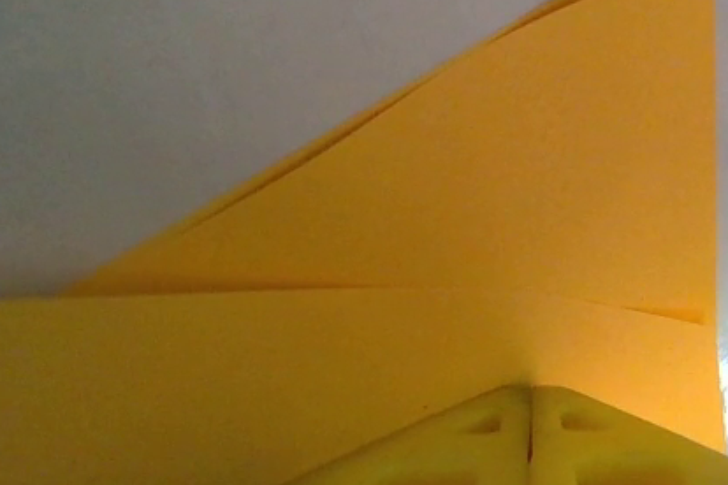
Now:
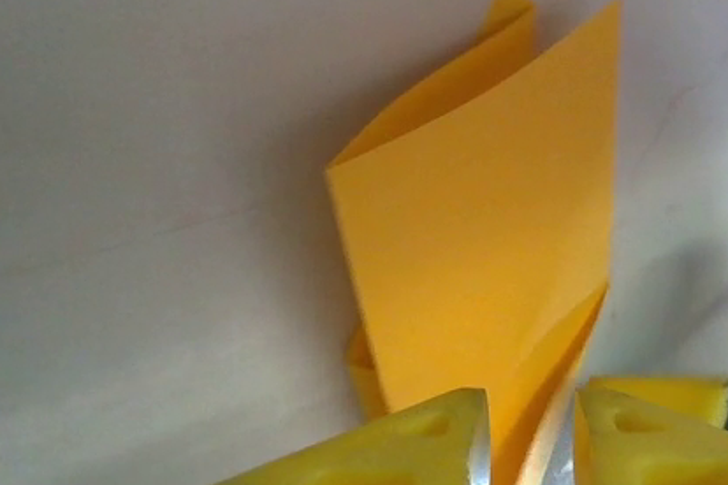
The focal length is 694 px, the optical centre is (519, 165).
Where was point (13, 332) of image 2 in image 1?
out of view
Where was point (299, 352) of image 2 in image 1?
out of view
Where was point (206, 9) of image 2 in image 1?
out of view
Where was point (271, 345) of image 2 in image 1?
out of view
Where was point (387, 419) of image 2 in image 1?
on the gripper
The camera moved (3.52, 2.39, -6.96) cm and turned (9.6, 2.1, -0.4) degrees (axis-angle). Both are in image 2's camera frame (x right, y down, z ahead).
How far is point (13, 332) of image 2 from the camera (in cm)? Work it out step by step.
Same point in image 1: out of view, so can't triangulate
Depth: about 11.2 cm
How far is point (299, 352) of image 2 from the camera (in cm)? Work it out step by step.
Same point in image 1: out of view, so can't triangulate
Depth: about 15.2 cm
